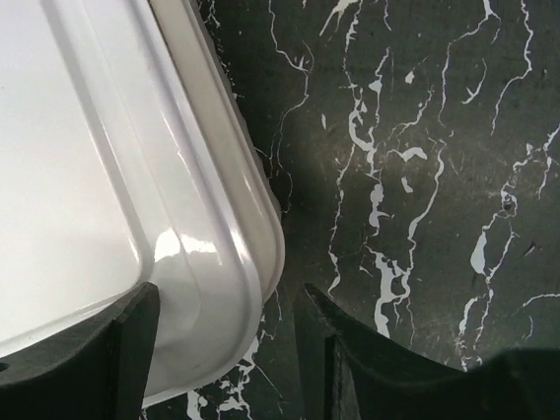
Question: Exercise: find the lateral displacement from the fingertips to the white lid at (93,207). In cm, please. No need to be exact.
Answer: About 5 centimeters to the left.

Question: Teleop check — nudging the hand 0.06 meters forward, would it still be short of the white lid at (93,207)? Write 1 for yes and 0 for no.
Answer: 0

